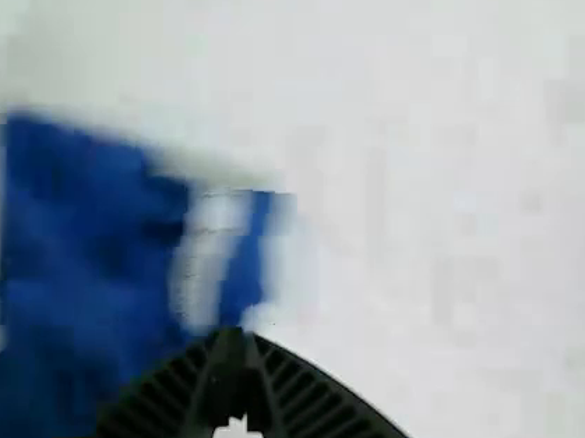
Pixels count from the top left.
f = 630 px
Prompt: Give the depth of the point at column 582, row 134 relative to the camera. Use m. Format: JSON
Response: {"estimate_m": 0.212}

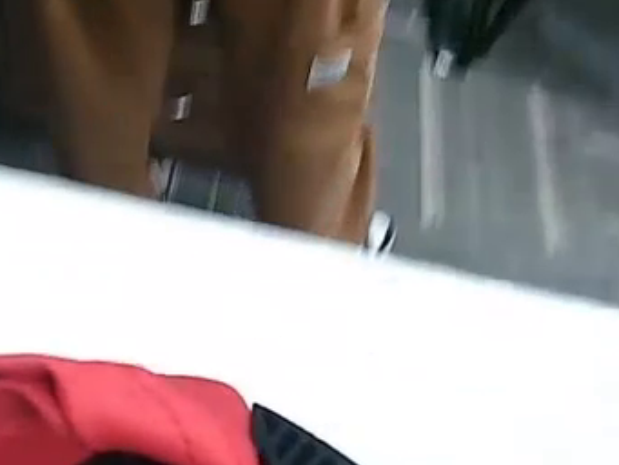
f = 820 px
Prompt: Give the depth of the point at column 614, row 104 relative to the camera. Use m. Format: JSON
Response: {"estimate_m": 1.848}

